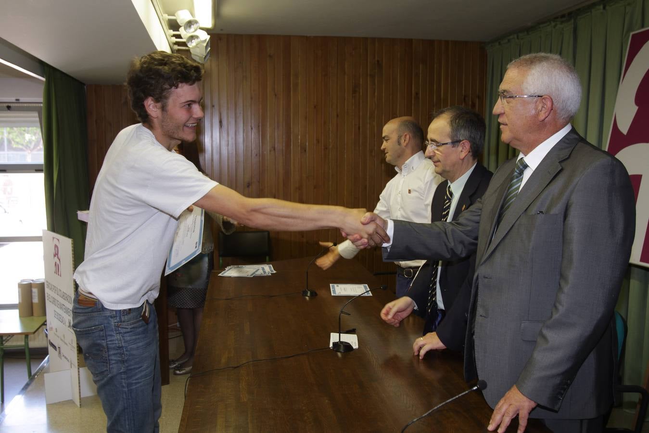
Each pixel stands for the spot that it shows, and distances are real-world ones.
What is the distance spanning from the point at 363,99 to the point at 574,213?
424cm

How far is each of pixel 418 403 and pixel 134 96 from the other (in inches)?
54.6

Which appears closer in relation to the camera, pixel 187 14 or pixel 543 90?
pixel 543 90

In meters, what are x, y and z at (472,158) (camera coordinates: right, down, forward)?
(0.76, -0.30, 2.63)

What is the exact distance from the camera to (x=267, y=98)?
5277 mm

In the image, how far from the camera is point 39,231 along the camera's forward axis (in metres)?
5.53

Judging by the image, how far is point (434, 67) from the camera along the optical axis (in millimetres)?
5469

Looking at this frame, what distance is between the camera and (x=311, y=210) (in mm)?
1944

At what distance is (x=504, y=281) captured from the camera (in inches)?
57.9

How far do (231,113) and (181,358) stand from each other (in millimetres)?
2441

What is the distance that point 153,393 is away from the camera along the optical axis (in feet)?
6.38

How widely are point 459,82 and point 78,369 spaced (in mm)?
4488

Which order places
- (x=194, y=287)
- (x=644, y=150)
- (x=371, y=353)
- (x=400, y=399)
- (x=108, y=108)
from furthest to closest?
(x=108, y=108), (x=194, y=287), (x=644, y=150), (x=371, y=353), (x=400, y=399)

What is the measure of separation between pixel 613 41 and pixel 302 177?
2.99 metres

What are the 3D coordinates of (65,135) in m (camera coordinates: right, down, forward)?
(-2.36, -0.74, 4.67)

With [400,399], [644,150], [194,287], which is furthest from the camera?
[194,287]

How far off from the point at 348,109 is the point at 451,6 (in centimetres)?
152

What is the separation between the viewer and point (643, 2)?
141 inches

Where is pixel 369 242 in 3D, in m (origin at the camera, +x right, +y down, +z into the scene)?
(0.18, 0.10, 2.09)

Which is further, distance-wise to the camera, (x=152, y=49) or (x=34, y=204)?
(x=34, y=204)

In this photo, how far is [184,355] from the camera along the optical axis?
4277 millimetres

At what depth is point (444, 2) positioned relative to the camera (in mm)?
4164

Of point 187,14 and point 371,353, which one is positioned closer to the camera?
point 371,353
